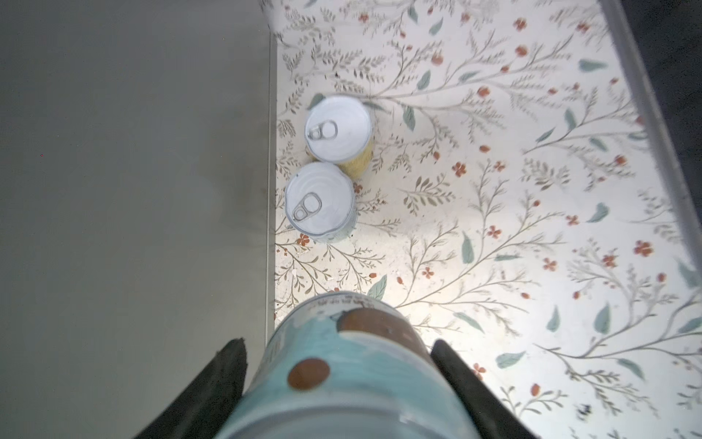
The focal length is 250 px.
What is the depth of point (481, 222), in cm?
28.7
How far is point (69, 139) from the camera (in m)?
0.102
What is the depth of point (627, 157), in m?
0.280
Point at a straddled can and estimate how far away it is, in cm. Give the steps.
Pixel: (340, 125)
Endpoints: (326, 161), (360, 102)
Size in pixels = sqrt((360 - 326)**2 + (161 - 102)**2) = 68 px
Real size ~ 7.3 cm
Depth = focal length * real size / size in pixels = 250 * 7.3 / 68 = 26.8 cm
